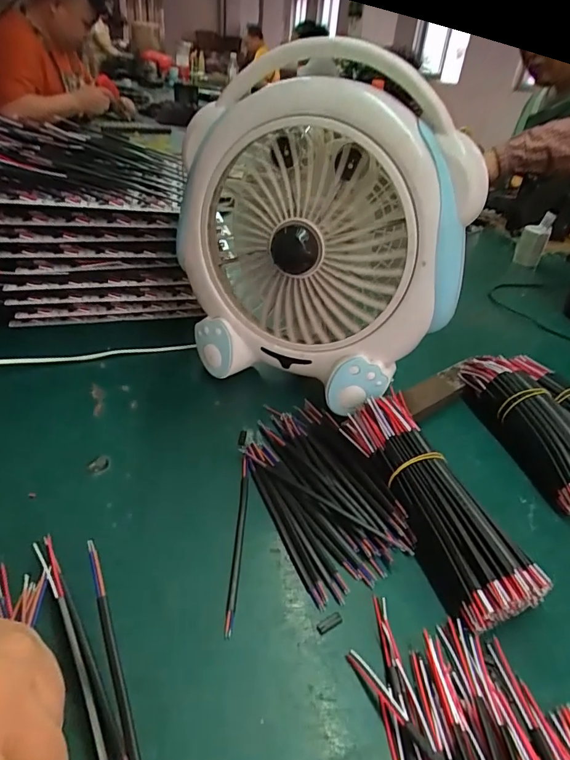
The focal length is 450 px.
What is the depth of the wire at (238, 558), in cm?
31.3
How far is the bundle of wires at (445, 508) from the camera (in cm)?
32.8
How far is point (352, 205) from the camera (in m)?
0.344
